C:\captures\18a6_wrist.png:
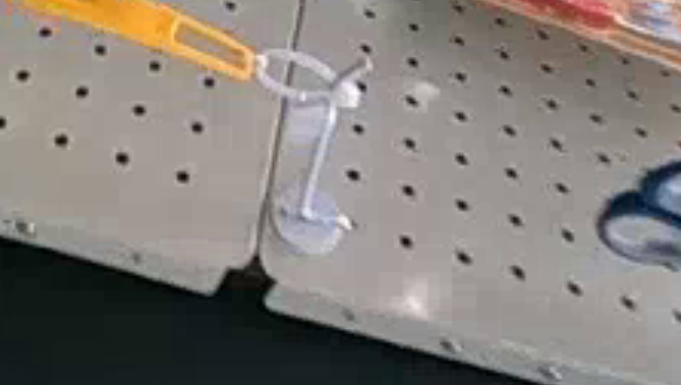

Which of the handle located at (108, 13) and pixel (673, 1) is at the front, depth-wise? The handle located at (108, 13).
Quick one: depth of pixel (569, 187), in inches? 15.1 in.
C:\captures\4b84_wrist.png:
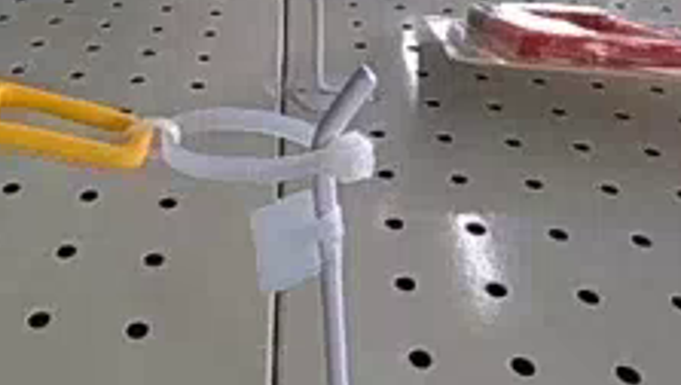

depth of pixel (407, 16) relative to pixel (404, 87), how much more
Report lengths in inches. 2.9 in.
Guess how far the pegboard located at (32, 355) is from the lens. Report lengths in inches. 7.0 in.
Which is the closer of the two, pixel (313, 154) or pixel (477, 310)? Pixel (313, 154).
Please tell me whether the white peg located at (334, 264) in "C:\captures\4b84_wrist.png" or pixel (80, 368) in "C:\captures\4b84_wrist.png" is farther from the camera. Pixel (80, 368) in "C:\captures\4b84_wrist.png".
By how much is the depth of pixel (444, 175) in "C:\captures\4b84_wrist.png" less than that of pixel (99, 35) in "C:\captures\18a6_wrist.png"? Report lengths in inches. 1.8 in.
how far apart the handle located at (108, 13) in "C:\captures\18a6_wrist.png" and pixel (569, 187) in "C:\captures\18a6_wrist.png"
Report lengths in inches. 10.6 in.
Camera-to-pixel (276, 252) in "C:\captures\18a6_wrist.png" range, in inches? 11.9 in.
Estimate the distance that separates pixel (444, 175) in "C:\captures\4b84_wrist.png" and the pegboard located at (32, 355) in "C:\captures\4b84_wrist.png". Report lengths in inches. 6.6 in.
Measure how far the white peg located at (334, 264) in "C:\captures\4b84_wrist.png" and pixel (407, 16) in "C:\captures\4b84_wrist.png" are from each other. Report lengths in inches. 11.7 in.
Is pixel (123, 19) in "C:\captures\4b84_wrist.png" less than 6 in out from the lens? No.
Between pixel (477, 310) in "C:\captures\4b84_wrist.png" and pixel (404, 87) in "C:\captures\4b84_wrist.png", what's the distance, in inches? 5.5 in.
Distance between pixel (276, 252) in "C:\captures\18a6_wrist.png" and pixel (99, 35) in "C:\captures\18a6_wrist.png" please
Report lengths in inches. 5.6 in.
